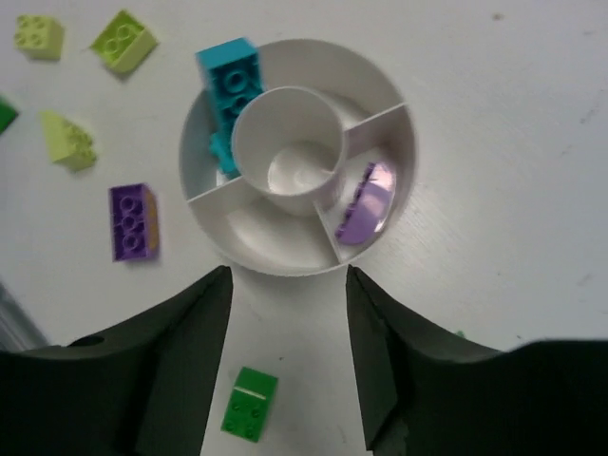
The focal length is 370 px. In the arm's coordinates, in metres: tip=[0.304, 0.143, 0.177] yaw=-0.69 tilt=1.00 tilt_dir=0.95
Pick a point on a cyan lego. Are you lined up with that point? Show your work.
Cyan lego: pixel (229, 64)
Where the gripper would land if lowered straight down: (316, 275)
Error right in the image ≈ -0.042 m
Error up in the image ≈ 0.118 m
Image right, in the arm's axes = (cos(yaw), sin(yaw)) = (cos(-0.69), sin(-0.69)) = (0.771, -0.637)
Image up, in the arm's axes = (-sin(yaw), cos(yaw)) = (0.637, 0.771)
Move = error right · image right + error up · image up = -0.042 · (0.771, -0.637) + 0.118 · (0.637, 0.771) = (0.043, 0.118) m
Target = tip + move = (0.304, 0.143) + (0.043, 0.118) = (0.347, 0.261) m
Distance to move = √(0.043² + 0.118²) = 0.126 m
Lined up (within 0.02 m)? 0.126 ≥ 0.02, so no
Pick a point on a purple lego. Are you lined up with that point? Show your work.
Purple lego: pixel (136, 237)
Where the gripper would land if lowered straight down: (316, 275)
Error right in the image ≈ -0.149 m
Error up in the image ≈ 0.030 m
Image right, in the arm's axes = (cos(yaw), sin(yaw)) = (cos(-0.69), sin(-0.69)) = (0.771, -0.637)
Image up, in the arm's axes = (-sin(yaw), cos(yaw)) = (0.637, 0.771)
Move = error right · image right + error up · image up = -0.149 · (0.771, -0.637) + 0.030 · (0.637, 0.771) = (-0.096, 0.118) m
Target = tip + move = (0.304, 0.143) + (-0.096, 0.118) = (0.208, 0.261) m
Distance to move = √((-0.096)² + 0.118²) = 0.152 m
Lined up (within 0.02 m)? 0.152 ≥ 0.02, so no
